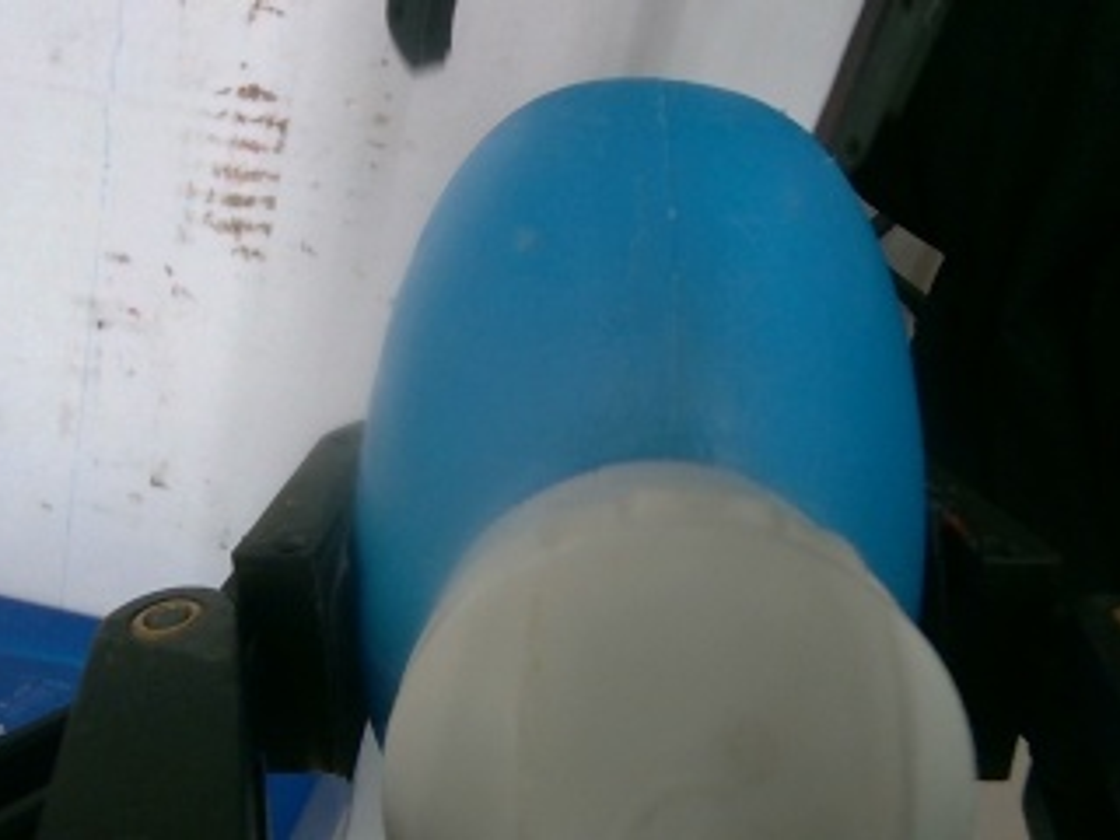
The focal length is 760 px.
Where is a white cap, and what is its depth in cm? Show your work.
Location: (677, 680)
Endpoints: (418, 650), (929, 650)
Apparent size = 929 - 418 = 511 px
Real size ≈ 3.8 cm
Depth = focal length × real size / apparent size = 760 × 3.8 / 511 = 5.7 cm
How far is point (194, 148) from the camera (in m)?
0.33
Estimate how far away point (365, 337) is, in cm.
33.9
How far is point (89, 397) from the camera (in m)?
0.35
